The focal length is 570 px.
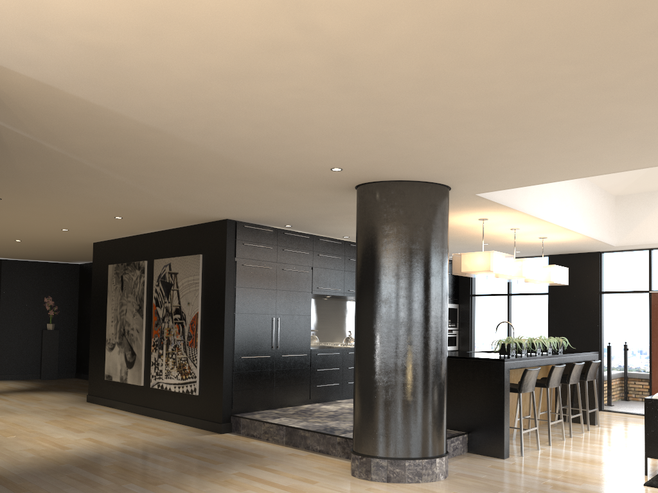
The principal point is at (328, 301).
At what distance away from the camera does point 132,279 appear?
28.7ft

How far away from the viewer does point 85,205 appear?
6.56 metres

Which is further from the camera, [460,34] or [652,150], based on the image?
[652,150]

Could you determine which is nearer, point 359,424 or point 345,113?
point 345,113

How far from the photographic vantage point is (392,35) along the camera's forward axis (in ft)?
8.46

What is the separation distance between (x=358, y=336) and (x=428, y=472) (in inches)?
54.6

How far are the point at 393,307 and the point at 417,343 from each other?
399mm

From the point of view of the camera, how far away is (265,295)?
25.2ft

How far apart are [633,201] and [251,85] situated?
25.7 ft

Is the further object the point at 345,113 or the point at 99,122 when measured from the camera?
the point at 99,122

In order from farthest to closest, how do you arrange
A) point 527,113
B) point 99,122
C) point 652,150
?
point 652,150, point 99,122, point 527,113

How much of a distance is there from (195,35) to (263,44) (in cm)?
31

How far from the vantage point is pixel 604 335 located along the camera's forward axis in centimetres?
975

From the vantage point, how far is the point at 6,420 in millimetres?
7789

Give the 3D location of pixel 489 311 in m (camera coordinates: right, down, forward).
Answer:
(3.17, 0.20, 11.20)

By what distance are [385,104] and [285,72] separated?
27.8 inches

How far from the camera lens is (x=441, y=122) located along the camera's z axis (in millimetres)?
3672

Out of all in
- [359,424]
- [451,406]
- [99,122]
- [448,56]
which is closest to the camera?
[448,56]

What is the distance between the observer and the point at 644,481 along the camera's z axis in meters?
5.29

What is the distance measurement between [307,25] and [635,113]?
2.19 meters

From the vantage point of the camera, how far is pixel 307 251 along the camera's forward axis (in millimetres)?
8306

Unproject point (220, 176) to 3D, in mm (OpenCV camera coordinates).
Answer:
(-981, -1130, 5141)

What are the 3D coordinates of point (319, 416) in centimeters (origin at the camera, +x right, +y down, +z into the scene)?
(-13, 148, 724)
